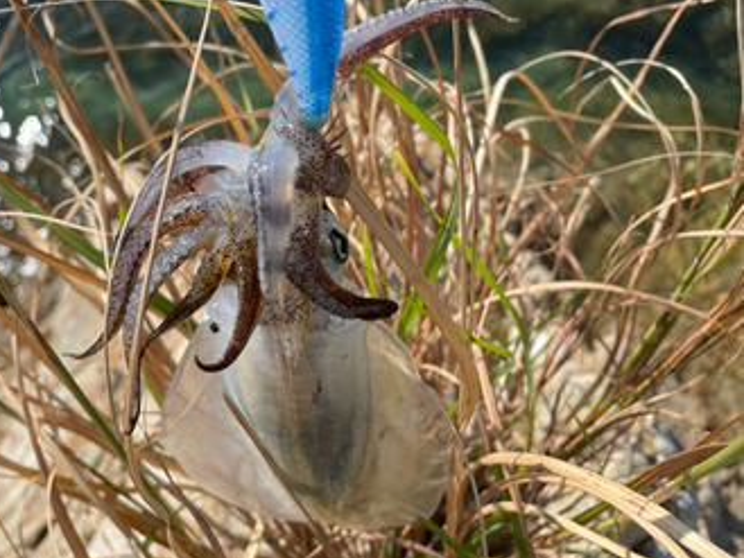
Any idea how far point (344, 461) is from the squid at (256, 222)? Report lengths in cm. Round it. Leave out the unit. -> 13
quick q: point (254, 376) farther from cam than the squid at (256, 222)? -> Yes
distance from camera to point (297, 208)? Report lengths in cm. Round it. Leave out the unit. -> 31
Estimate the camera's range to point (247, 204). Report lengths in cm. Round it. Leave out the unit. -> 32
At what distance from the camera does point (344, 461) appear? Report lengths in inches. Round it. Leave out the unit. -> 16
